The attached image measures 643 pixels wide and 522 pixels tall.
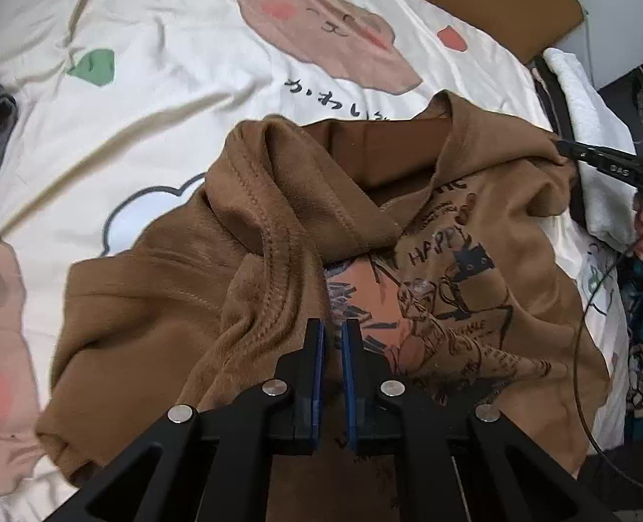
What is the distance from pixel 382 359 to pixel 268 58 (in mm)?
228

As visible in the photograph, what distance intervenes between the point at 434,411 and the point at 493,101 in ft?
1.27

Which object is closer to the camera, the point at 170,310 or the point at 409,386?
the point at 409,386

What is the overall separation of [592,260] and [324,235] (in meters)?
0.43

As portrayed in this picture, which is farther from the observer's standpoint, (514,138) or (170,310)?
(514,138)

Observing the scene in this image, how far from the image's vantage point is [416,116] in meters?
0.23

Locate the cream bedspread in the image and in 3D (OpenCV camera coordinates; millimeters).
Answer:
(171, 37), at (-124, -178, 175)

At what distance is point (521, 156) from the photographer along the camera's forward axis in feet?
0.70

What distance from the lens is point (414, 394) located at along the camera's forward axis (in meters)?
0.07

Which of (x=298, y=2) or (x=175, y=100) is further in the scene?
(x=298, y=2)

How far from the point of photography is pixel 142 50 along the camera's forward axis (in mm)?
165

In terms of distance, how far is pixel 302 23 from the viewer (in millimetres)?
219

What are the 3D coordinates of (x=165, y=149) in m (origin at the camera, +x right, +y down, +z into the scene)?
(-0.098, -0.068, 0.163)

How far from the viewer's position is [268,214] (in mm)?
130

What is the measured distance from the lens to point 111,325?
0.12m

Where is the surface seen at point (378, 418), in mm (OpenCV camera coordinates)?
(14, 41, 71)

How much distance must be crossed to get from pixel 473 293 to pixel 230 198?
0.549 feet

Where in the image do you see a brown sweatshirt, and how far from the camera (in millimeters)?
[504,235], 206 millimeters

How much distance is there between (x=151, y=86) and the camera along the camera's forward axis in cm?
16.4
